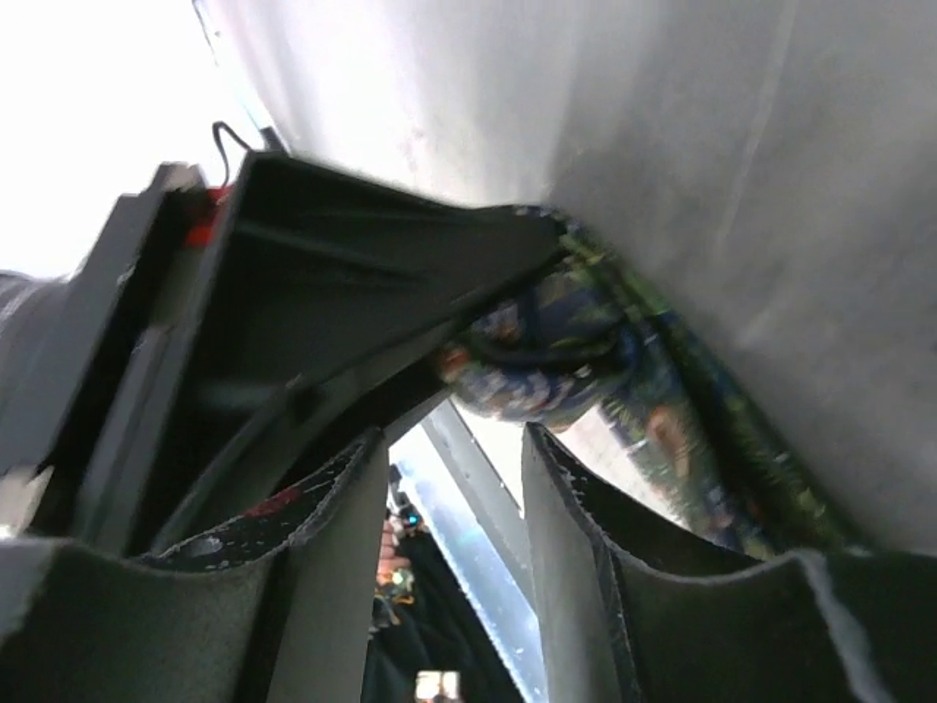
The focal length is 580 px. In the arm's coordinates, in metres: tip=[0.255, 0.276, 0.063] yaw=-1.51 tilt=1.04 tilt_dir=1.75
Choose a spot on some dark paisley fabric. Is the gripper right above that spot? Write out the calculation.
Dark paisley fabric: at (590, 337)
Going straight down, the gripper lands at: (479, 420)
Gap right in the picture ≈ 0.004 m
Gap up in the picture ≈ 0.024 m
Picture right, in the arm's axes = (cos(yaw), sin(yaw)) = (cos(-1.51), sin(-1.51)) = (0.061, -0.998)
Picture up, in the arm's axes = (-sin(yaw), cos(yaw)) = (0.998, 0.061)
Move = gap right × picture right + gap up × picture up = 0.004 × (0.061, -0.998) + 0.024 × (0.998, 0.061) = (0.024, -0.003) m
Goal = tip + move = (0.255, 0.276) + (0.024, -0.003) = (0.279, 0.273) m
Length of the move = √(0.024² + (-0.003)²) = 0.024 m
Lined up (within 0.02 m)? 0.024 ≥ 0.02, so no
